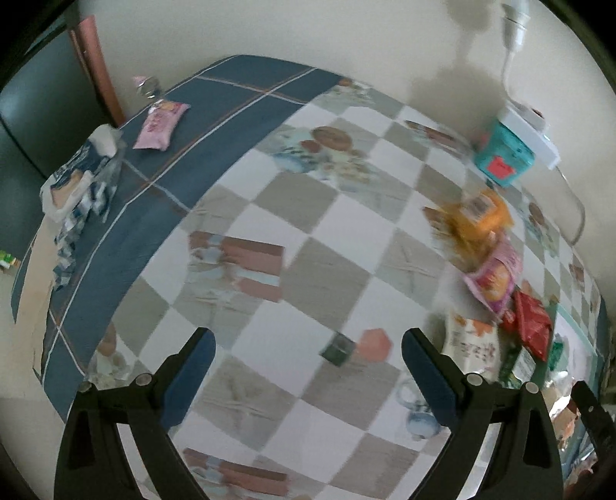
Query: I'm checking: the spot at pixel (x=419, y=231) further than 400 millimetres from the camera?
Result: No.
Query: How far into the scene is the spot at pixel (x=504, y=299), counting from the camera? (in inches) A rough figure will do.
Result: 7 inches.
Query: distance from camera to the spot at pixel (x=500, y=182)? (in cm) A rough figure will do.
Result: 27 centimetres.
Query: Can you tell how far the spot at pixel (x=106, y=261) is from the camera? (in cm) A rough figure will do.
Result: 18 centimetres.
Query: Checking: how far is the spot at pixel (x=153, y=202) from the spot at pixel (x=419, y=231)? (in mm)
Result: 288 millimetres.
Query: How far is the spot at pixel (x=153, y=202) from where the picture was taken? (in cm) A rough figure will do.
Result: 21 centimetres.
